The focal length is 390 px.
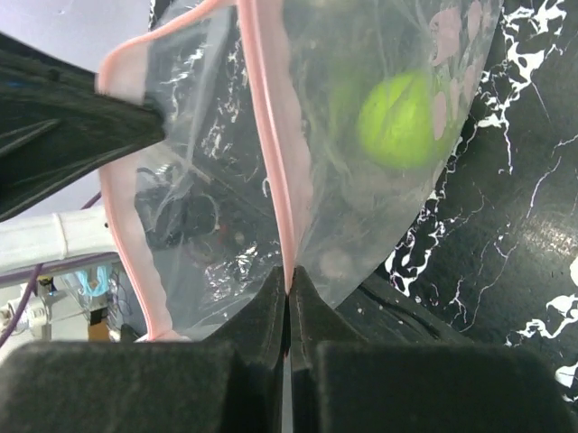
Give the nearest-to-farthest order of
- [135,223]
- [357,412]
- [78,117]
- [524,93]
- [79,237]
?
[357,412] < [78,117] < [135,223] < [524,93] < [79,237]

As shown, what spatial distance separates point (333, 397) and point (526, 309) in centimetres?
36.9

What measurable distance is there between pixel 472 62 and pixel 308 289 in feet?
0.94

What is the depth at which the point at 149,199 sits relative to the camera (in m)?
0.19

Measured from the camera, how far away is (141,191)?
18.3 centimetres

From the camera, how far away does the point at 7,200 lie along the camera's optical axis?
0.489ft

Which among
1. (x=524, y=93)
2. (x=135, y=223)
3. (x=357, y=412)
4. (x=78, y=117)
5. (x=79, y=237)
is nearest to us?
(x=357, y=412)

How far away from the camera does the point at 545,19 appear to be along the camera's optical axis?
29.4cm

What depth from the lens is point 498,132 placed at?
328 millimetres

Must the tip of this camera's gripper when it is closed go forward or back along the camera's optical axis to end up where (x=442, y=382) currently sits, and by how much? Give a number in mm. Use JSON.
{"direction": "back", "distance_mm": 118}

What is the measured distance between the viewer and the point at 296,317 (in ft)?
0.30

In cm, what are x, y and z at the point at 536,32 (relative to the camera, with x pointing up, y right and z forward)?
(14.3, 19.2, 30.0)

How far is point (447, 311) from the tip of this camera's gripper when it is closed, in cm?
29.1

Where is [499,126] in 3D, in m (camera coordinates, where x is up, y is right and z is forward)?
(0.076, 0.178, 0.327)

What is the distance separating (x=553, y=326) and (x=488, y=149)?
0.519 feet

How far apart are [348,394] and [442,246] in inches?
14.79

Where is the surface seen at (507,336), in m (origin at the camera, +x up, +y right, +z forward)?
(-0.108, 0.197, 0.347)

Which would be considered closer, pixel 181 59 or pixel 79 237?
pixel 181 59

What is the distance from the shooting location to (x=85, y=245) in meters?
0.46

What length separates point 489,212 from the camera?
0.34 metres

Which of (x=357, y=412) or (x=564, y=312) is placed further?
(x=564, y=312)

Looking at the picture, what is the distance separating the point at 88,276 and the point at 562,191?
878 mm

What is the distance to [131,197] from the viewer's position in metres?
0.18

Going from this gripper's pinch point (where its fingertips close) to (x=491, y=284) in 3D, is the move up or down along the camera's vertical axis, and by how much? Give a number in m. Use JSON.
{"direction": "down", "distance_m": 0.041}

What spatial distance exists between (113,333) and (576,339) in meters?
1.01

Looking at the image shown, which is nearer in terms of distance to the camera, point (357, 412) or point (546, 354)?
point (357, 412)

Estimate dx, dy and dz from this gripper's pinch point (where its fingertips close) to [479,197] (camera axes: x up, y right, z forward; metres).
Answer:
(0.038, 0.170, 0.198)
